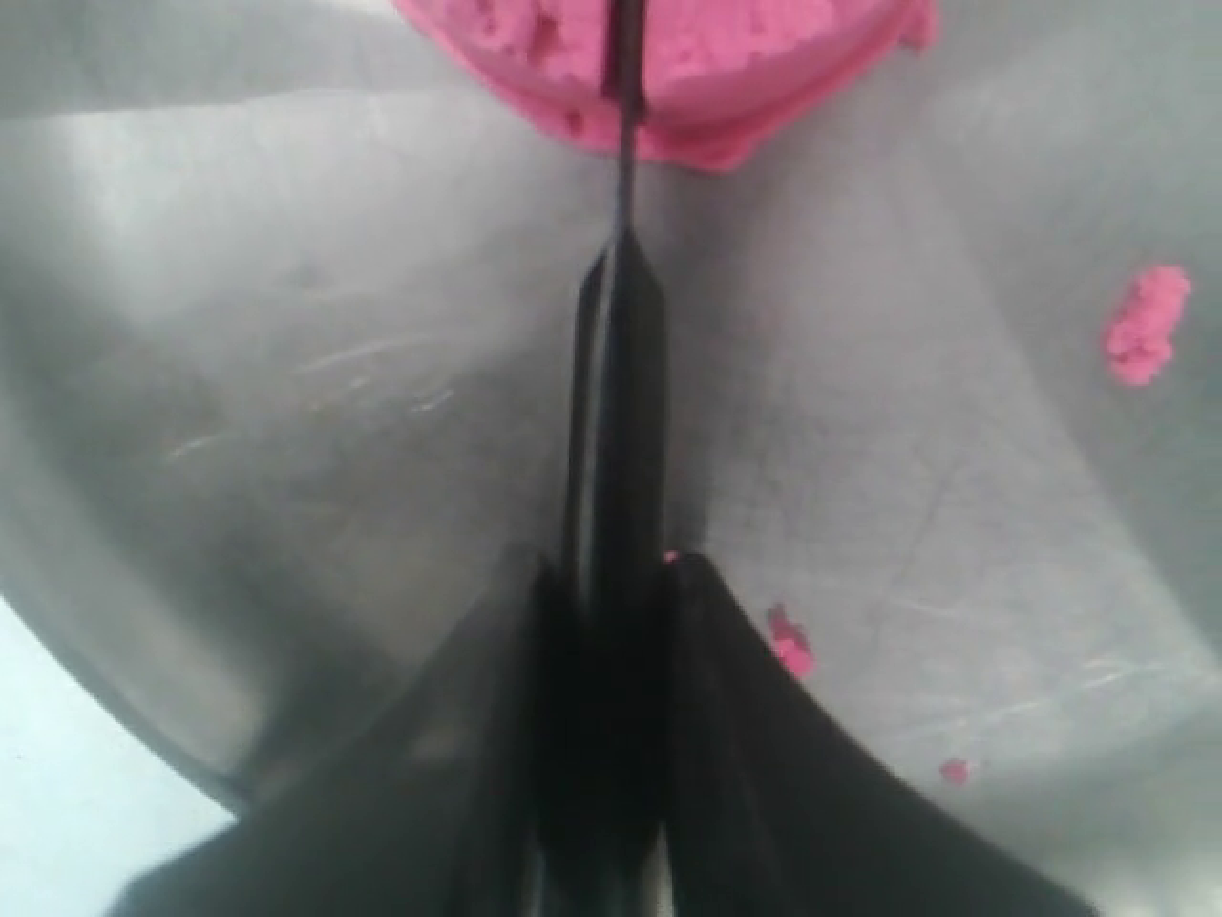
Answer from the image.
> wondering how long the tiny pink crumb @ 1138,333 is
1.5 cm.
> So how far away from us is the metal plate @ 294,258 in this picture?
12.3 cm.
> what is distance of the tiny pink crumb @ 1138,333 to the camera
12.0 cm.
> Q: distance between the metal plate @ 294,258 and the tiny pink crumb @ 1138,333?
10.8 cm.
